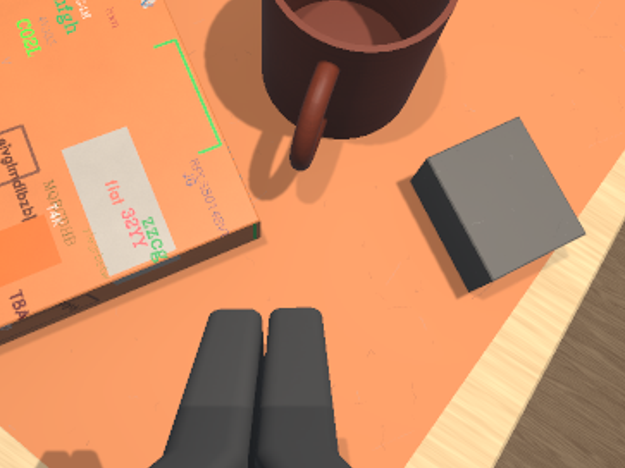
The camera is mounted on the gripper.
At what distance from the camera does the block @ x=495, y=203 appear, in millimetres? 332 millimetres
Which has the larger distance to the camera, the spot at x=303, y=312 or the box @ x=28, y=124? The box @ x=28, y=124
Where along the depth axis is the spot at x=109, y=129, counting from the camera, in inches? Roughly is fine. 13 inches
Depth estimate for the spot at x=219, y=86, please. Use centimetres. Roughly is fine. 38 centimetres
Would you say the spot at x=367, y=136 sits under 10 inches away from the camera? No
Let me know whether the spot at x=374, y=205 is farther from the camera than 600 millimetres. No
